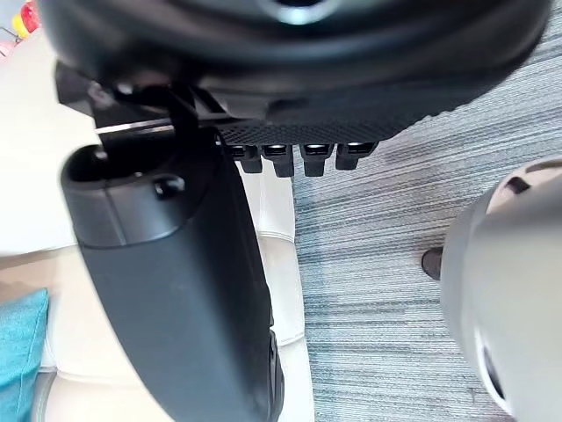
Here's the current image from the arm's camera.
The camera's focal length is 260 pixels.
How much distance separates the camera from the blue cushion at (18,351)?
~40.5 cm.
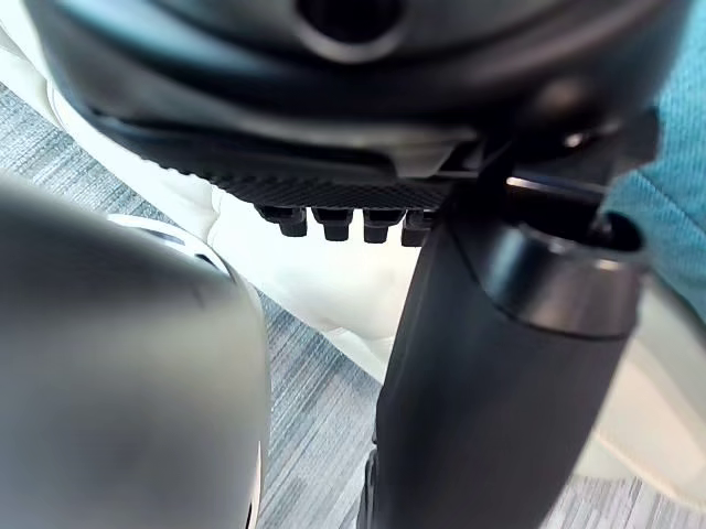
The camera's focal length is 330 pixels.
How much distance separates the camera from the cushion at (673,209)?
~15.6 cm.
